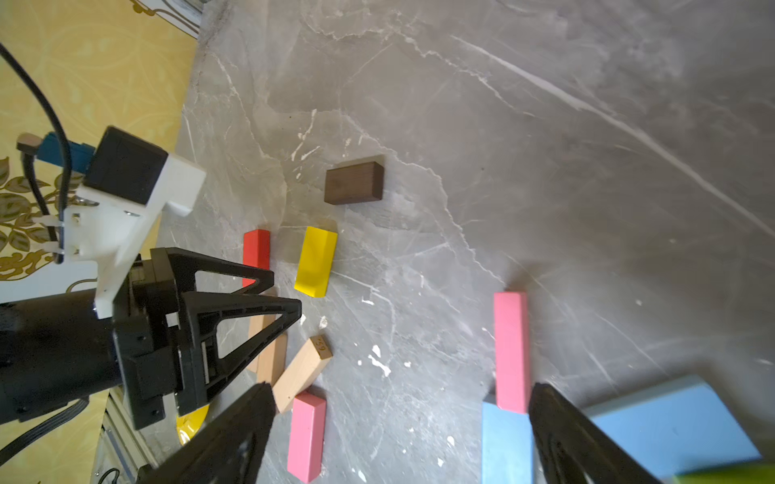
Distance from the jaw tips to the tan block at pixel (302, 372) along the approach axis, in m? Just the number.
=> 0.112
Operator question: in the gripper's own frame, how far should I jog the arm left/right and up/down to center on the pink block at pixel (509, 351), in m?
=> right: 0.063; down: 0.031
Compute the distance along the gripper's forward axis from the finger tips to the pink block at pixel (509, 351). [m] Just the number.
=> 0.049
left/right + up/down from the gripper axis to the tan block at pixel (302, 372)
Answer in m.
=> left: 0.087; down: 0.124
